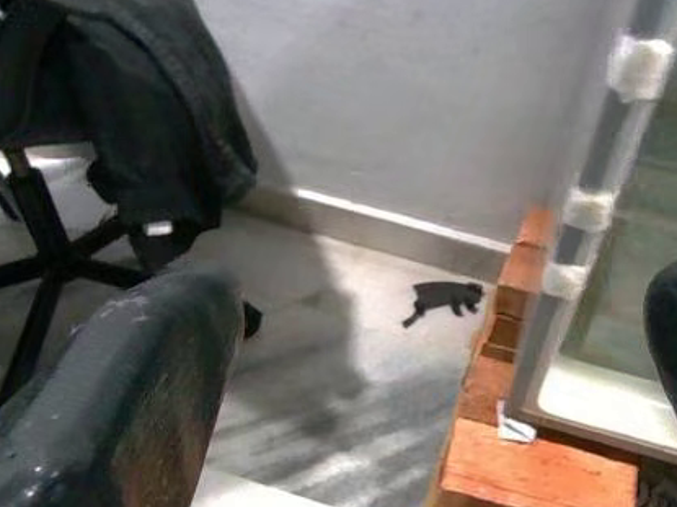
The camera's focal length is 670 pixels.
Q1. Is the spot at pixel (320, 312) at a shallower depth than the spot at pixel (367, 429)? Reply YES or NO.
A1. NO.

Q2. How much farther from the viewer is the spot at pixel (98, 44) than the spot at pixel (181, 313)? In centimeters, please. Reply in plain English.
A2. The gap is 55.4 cm.

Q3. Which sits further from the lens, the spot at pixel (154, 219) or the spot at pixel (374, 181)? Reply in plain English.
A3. The spot at pixel (374, 181) is deeper.

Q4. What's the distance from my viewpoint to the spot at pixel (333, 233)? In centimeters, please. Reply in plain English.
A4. I'd estimate 120.4 cm.

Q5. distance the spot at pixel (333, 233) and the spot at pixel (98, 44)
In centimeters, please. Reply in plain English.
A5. Close to 62.6 cm.

